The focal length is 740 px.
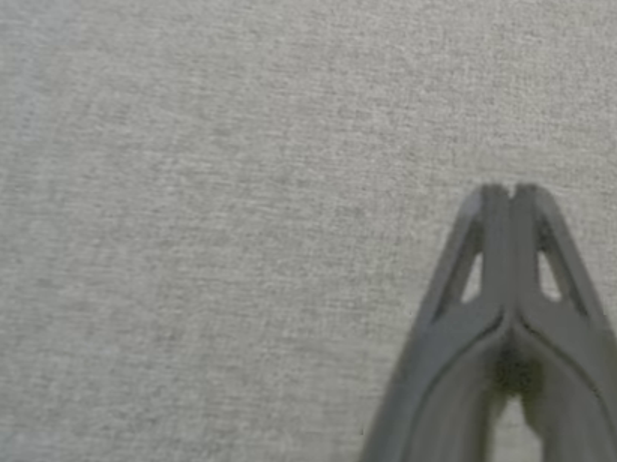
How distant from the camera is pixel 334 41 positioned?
0.223 metres

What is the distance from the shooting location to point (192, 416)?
173 mm

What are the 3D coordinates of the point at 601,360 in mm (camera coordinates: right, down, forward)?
(29, 13, 70)

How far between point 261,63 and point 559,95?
0.088 m

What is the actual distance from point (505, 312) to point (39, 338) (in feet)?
0.435

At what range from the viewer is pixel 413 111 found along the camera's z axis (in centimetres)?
20.7

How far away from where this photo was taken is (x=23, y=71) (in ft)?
0.734

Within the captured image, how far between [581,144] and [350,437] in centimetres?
10.0

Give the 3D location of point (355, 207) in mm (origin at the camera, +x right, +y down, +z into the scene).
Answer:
(12, -6, 193)

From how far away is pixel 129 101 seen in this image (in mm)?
215

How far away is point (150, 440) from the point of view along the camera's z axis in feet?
0.565

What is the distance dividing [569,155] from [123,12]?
0.458 ft

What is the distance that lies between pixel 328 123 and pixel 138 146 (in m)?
0.049

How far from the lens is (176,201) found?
198mm

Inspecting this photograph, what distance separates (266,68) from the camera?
21.8cm

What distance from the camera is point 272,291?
18.4cm

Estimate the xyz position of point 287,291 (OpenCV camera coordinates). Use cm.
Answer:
(-0.4, 1.4, 18.3)
